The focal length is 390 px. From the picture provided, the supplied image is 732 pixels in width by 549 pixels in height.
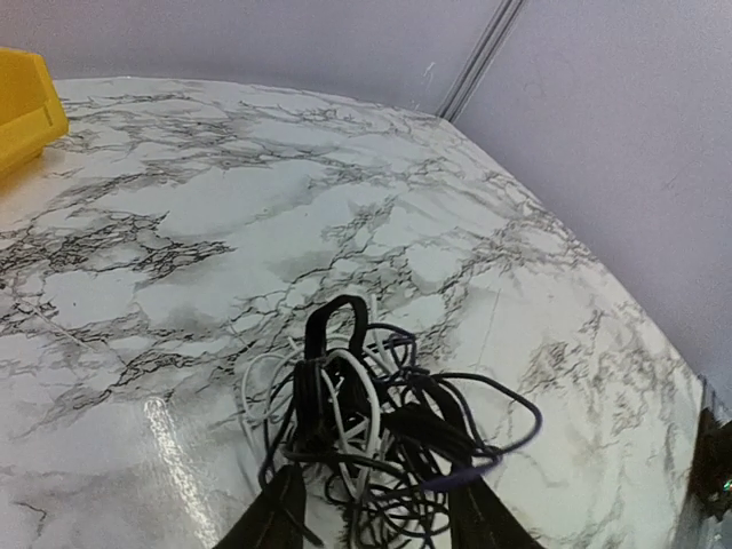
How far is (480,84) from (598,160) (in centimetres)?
30.3

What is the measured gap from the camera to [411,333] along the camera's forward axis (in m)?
0.261

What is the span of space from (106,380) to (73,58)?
1.392 ft

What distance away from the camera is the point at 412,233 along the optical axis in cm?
35.4

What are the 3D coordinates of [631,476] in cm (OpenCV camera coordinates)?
(21.9, 16.4, 24.7)

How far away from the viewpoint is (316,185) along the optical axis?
0.344 meters

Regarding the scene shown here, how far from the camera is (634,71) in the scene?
49.1 cm

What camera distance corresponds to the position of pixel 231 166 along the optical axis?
31.1 cm

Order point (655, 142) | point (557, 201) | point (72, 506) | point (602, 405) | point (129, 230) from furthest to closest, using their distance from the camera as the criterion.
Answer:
point (557, 201)
point (655, 142)
point (602, 405)
point (129, 230)
point (72, 506)

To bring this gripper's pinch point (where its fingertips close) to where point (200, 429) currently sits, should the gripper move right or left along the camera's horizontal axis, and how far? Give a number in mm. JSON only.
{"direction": "left", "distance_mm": 81}

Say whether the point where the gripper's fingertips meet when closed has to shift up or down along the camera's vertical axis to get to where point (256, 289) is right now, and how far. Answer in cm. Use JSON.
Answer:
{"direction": "up", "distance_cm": 4.8}

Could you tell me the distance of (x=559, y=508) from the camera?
0.663 feet

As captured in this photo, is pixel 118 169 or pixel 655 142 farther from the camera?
pixel 655 142

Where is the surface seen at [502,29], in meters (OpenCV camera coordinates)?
(0.265, -0.517, 0.643)

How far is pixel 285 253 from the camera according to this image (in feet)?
0.865

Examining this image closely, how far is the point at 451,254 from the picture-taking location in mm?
359

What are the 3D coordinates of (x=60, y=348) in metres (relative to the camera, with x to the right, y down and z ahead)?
(-0.156, 0.033, 0.147)

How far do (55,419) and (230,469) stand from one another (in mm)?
86

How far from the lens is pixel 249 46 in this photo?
450mm

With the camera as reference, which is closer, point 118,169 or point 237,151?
point 118,169

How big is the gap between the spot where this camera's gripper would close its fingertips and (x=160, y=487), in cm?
10.4

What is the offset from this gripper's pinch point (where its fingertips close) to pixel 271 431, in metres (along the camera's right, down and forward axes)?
(-0.050, 0.019, 0.080)

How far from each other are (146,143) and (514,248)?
1.315 feet

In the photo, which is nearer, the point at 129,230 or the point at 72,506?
the point at 72,506

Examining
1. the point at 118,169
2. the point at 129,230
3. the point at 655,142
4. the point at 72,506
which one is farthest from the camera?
the point at 655,142

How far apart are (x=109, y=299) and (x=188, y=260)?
5.8cm

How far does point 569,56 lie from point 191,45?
635mm
